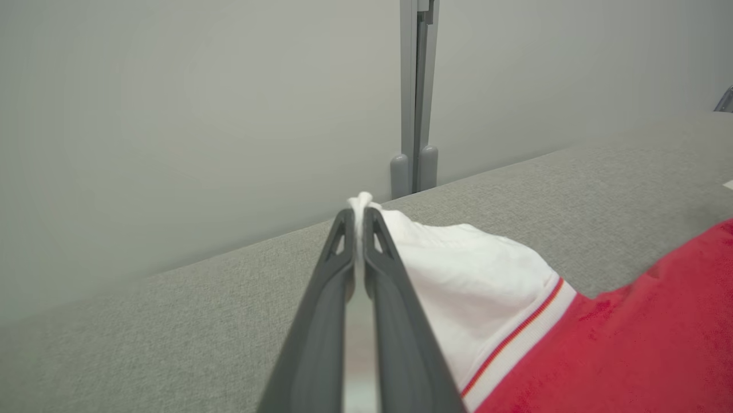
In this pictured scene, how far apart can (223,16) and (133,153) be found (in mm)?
259

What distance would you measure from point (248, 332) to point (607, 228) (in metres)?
0.295

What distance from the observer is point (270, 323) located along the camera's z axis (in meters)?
0.193

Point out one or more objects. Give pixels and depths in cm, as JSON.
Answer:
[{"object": "grey post", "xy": [416, 86], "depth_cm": 48.4}]

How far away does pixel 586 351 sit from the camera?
15.8 centimetres

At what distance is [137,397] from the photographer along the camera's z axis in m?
0.163

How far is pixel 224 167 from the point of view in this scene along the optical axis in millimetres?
486

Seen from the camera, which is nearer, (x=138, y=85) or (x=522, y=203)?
(x=522, y=203)

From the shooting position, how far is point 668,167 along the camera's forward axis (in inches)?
11.36

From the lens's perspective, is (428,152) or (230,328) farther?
(428,152)

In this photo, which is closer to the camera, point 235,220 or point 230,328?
point 230,328

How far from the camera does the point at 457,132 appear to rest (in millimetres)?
570

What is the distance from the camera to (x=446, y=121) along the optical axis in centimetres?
54.8

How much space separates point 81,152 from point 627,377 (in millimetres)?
662

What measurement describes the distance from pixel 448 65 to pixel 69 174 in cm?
65.0

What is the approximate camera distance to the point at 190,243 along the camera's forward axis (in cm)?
55.8

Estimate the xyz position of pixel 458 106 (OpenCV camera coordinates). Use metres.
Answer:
(0.180, -0.181, 0.532)

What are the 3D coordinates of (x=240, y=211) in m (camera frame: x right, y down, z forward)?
(-0.246, 0.022, 0.550)
